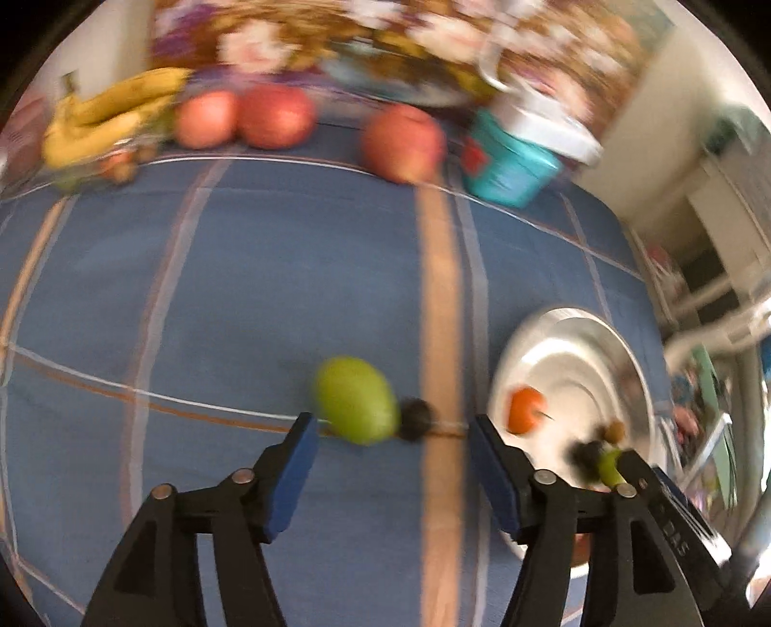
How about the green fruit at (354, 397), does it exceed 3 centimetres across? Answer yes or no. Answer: Yes
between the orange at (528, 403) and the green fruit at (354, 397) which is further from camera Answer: The orange is further away.
